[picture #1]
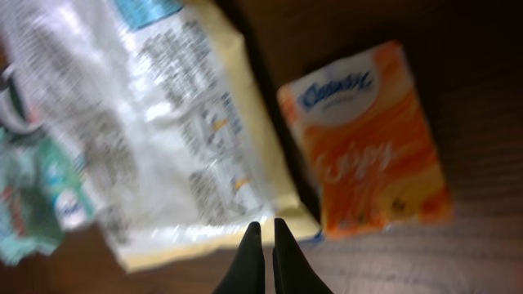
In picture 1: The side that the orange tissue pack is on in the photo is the right.
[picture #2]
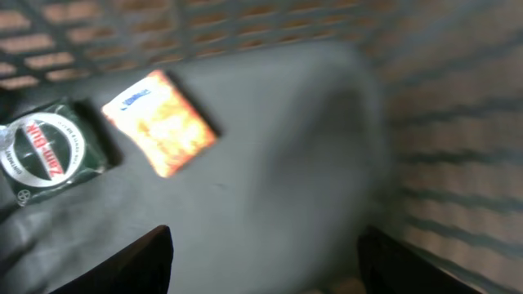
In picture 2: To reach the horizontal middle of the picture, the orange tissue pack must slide right.
